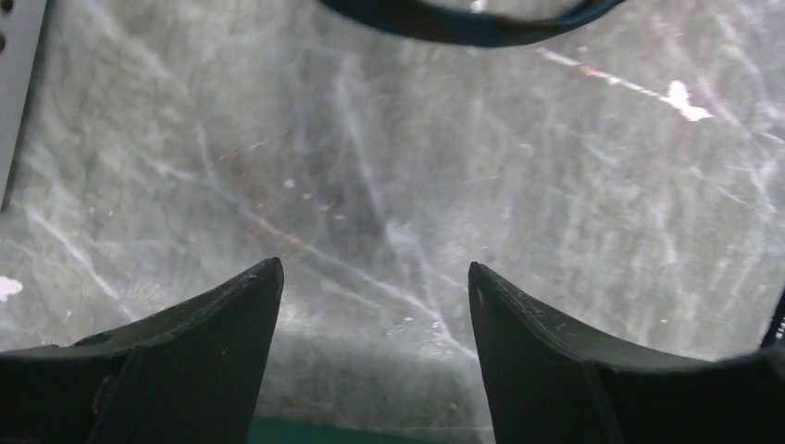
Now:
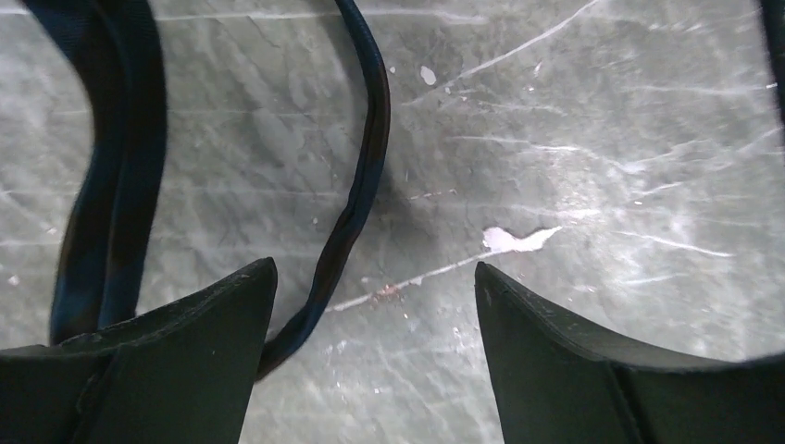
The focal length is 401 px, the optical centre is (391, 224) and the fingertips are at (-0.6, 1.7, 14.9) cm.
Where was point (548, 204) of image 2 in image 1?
[718, 95]
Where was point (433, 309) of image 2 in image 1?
[605, 110]
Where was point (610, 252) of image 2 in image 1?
[724, 158]
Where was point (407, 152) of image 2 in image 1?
out of view
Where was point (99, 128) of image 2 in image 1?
out of view
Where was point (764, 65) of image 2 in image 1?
out of view
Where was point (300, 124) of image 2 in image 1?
out of view
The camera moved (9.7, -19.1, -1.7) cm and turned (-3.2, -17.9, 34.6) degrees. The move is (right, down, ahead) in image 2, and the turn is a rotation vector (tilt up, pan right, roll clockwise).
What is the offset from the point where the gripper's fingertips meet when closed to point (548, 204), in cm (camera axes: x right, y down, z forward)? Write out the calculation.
In image 1: (718, 95)
Lens distortion: small
With the camera's turn undone = (718, 95) rotated by (3.2, 17.9, -34.6) degrees = (797, -255)
Disparity in y = -255 − 204 = -459 px
Pixels from centre = -255 − 224 = -479 px
Depth = (focal length × move down − pixels from centre × move ahead) / disparity = (401 × (-19.1) − (-479) × (-1.7)) / (-459) = (-7659.1 − 814.3) / (-459) = -8473.4 / (-459) = 18.5 cm
Right of the camera = (x − centre x) × depth / focal length = (548 − 391) × 18.5 / 401 = 7.2 cm
Down from the camera = (y − centre y) × depth / focal length = (204 − 224) × 18.5 / 401 = -0.9 cm
Offset = (right, down, depth) − fingertips = (7.2, -0.9, 18.5) − (-0.6, 1.7, 14.9) = (7.8, -2.6, 3.6) cm
Is that point where the fingertips would close? no
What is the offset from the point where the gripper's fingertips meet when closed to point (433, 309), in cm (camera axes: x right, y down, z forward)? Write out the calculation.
In image 1: (605, 110)
Lens distortion: small
With the camera's turn undone = (605, 110) rotated by (3.2, 17.9, -34.6) degrees = (655, -112)
Disparity in y = -112 − 309 = -421 px
Pixels from centre = -112 − 224 = -336 px
Depth = (focal length × move down − pixels from centre × move ahead) / disparity = (401 × (-19.1) − (-336) × (-1.7)) / (-421) = (-7659.1 − 571.2) / (-421) = -8230.3 / (-421) = 19.5 cm
Right of the camera = (x − centre x) × depth / focal length = (433 − 391) × 19.5 / 401 = 2.0 cm
Down from the camera = (y − centre y) × depth / focal length = (309 − 224) × 19.5 / 401 = 4.1 cm
Offset = (right, down, depth) − fingertips = (2.0, 4.1, 19.5) − (-0.6, 1.7, 14.9) = (2.6, 2.4, 4.6) cm
Is that point where the fingertips would close? no
